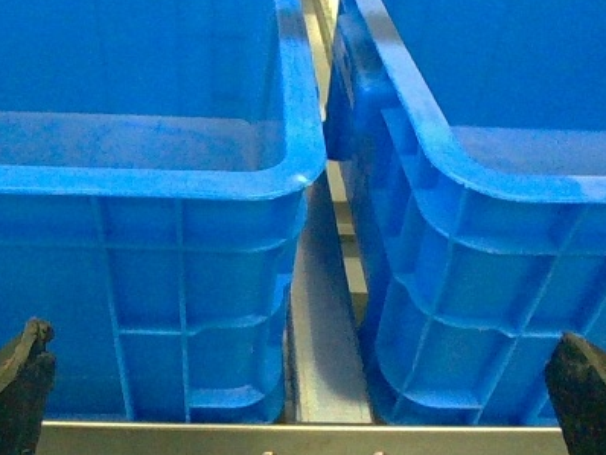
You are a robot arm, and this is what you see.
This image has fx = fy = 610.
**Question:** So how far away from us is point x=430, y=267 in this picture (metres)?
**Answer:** About 0.269 metres from the camera.

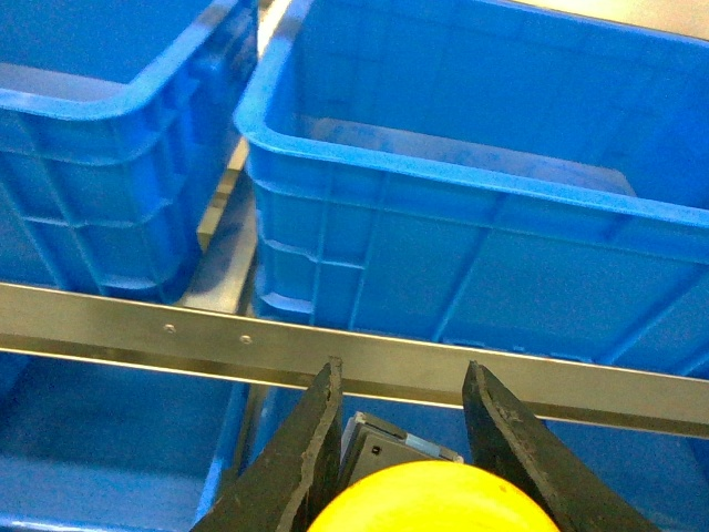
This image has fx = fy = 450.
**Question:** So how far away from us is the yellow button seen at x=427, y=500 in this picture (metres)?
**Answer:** About 0.063 metres from the camera.

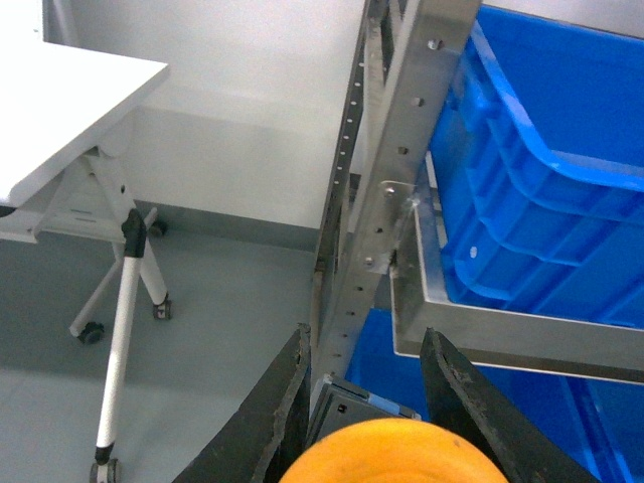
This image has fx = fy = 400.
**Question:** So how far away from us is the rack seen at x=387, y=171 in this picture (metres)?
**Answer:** About 0.415 metres from the camera.

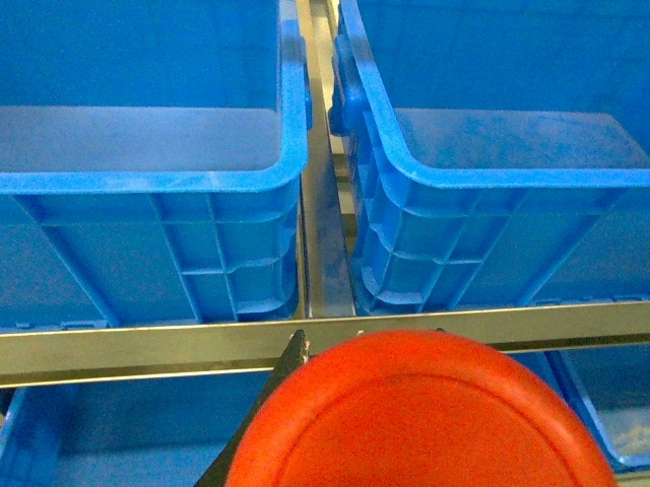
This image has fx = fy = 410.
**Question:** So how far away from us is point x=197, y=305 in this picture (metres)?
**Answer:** About 0.297 metres from the camera.

